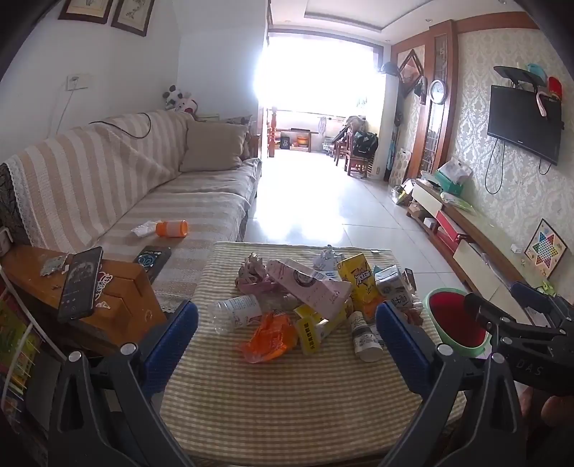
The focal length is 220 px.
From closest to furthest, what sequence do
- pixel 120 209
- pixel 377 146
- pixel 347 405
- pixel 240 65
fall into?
pixel 347 405, pixel 120 209, pixel 240 65, pixel 377 146

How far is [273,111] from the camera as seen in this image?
327.7 cm

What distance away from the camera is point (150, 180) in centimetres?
104.8

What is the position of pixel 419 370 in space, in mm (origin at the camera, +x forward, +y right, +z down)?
(62, 50, 48)

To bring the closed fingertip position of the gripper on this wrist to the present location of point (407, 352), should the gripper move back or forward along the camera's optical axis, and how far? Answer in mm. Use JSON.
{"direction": "back", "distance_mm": 58}

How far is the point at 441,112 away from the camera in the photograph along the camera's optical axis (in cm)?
162.4

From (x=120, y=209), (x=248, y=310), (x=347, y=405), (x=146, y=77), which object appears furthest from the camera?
(x=146, y=77)

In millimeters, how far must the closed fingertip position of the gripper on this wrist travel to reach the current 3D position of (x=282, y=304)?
296

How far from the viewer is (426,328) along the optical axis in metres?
0.395

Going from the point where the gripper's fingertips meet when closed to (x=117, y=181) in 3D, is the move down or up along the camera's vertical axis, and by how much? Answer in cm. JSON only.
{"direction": "up", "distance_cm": 30.9}

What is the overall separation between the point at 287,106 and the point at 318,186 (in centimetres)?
248.8

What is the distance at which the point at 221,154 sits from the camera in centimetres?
148.2

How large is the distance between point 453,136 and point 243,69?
2.159m

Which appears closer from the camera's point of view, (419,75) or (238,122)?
(238,122)

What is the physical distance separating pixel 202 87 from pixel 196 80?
0.352 ft

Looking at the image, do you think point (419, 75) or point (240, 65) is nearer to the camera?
point (240, 65)

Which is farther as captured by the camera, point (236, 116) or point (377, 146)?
point (377, 146)

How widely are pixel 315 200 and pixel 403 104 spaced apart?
7.084 feet

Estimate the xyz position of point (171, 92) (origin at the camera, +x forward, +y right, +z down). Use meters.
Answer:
(1.397, -1.017, -1.310)

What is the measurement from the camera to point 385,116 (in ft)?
8.395

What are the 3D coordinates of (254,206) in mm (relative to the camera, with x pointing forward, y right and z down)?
(1920, -289, -320)

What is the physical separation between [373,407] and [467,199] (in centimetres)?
208.1

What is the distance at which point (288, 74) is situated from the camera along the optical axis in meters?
3.364

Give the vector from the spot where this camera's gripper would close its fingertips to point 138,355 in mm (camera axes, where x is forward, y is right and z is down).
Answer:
(-71, -55, 7)

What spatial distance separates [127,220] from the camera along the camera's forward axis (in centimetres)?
80.4

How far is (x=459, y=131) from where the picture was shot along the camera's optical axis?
4.867 ft

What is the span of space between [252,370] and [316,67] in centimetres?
469.3
